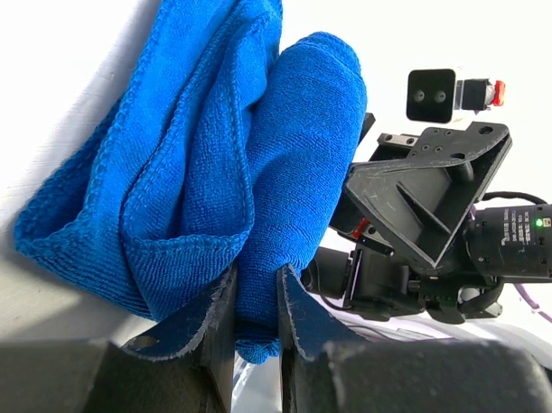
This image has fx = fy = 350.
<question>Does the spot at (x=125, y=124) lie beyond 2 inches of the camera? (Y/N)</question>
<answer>Y</answer>
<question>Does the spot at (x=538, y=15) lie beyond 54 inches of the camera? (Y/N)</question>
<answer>N</answer>
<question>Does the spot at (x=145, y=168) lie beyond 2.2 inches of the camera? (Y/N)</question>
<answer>Y</answer>
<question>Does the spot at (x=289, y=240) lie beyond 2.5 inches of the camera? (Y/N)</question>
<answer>Y</answer>
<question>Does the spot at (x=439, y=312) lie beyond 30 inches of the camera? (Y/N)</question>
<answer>N</answer>
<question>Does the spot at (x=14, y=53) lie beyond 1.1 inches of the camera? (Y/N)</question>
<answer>Y</answer>
